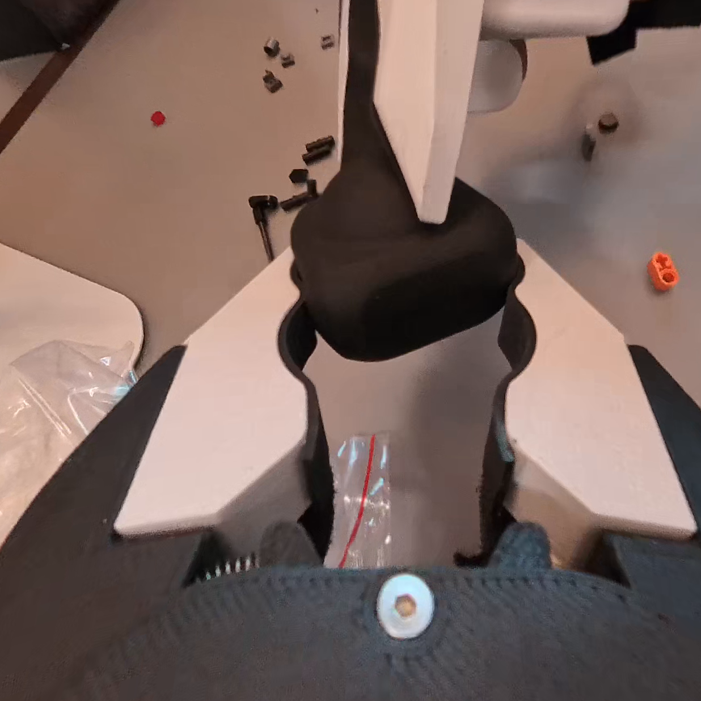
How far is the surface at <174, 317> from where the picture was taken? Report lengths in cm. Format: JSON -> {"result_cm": 24.5}
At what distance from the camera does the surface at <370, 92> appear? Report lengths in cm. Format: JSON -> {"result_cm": 11.7}
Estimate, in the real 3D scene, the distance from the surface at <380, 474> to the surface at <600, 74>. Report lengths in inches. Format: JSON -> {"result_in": 9.0}
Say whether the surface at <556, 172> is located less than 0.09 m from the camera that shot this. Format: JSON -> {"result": false}
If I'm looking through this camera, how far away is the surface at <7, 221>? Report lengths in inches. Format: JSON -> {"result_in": 11.6}
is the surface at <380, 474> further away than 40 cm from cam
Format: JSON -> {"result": false}
